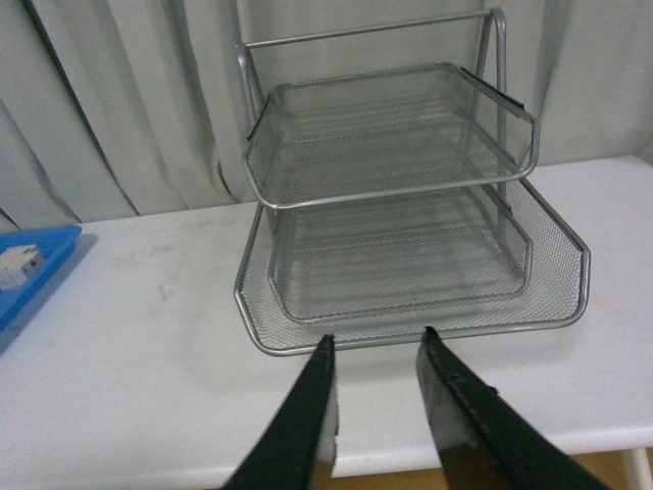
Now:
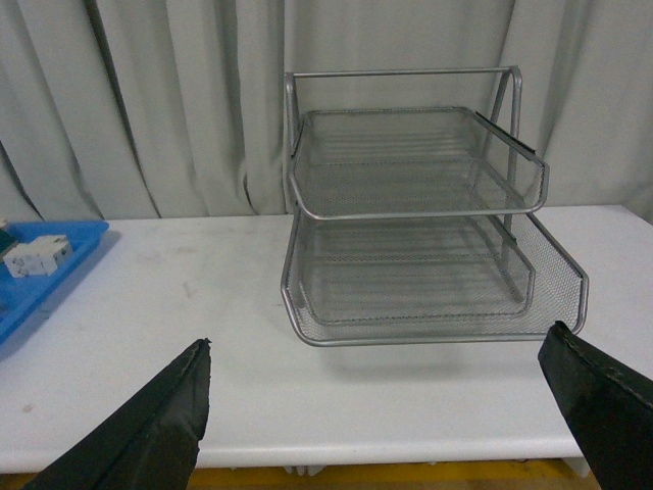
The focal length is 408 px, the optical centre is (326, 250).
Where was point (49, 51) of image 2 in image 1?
out of view
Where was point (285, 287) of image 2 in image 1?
[238, 291]
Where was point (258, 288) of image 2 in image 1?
hidden
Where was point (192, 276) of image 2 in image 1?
[168, 276]
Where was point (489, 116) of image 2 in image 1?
[474, 70]
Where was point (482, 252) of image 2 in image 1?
[479, 225]
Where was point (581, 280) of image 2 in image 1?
[581, 254]
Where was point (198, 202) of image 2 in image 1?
[174, 196]
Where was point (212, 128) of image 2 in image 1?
[174, 115]
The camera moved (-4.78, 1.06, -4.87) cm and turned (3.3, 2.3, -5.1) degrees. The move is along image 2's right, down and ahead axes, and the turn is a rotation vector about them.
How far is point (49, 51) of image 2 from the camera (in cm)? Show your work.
Match in image 1: out of view, so can't triangulate
Estimated depth ≈ 57.7 cm
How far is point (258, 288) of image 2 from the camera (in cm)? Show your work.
Match in image 1: hidden, so can't triangulate
Estimated depth ≈ 58.0 cm
